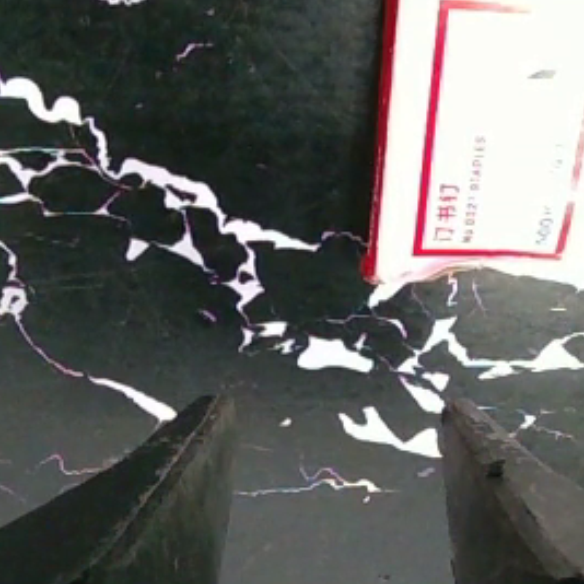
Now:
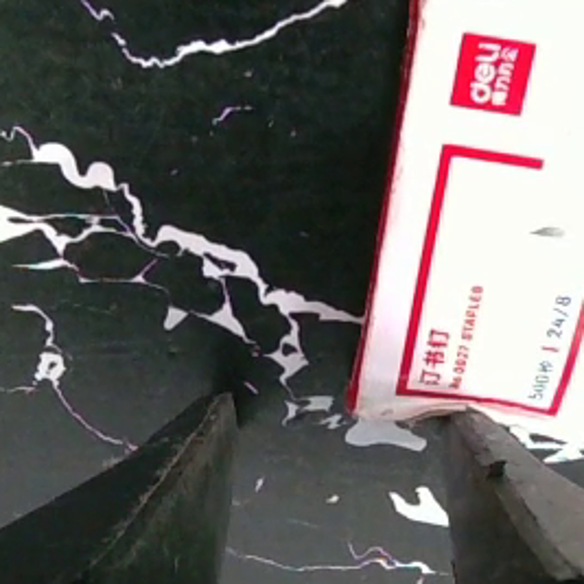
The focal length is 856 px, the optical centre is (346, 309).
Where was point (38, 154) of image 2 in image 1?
[5, 88]
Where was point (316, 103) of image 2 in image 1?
[273, 41]
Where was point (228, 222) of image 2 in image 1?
[190, 154]
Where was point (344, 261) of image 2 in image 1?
[299, 191]
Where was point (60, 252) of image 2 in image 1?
[25, 186]
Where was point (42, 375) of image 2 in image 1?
[4, 309]
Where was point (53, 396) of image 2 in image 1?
[15, 331]
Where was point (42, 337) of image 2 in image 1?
[5, 272]
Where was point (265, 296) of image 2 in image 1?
[224, 226]
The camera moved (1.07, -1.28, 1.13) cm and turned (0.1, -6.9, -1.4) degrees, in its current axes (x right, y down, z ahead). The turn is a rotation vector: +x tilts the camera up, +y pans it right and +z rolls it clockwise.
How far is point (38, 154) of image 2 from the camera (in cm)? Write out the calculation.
Match in image 1: (5, 88)
Lens distortion: small
Corrected for the turn = (5, 88) rotated by (-0.1, 6.9, 1.4) degrees = (125, 91)
Parallax in x = 125 - 38 = 87 px
Pixels from centre = 125 - 346 = -221 px
Depth = (focal length * move right - pixels from centre * move ahead) / parallax = (856 * 1.07 - (-221) * 1.13) / 87 = (915.92 - (-249.73)) / 87 = 1165.65 / 87 = 13.4 cm
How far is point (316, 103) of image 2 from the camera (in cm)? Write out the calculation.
Match in image 1: (273, 41)
Lens distortion: small
Corrected for the turn = (273, 41) rotated by (-0.1, 6.9, 1.4) degrees = (383, 43)
Parallax in x = 383 - 316 = 67 px
Pixels from centre = 383 - 346 = 37 px
Depth = (focal length * move right - pixels from centre * move ahead) / parallax = (856 * 1.07 - 37 * 1.13) / 67 = (915.92 - 41.81) / 67 = 874.11 / 67 = 13.0 cm
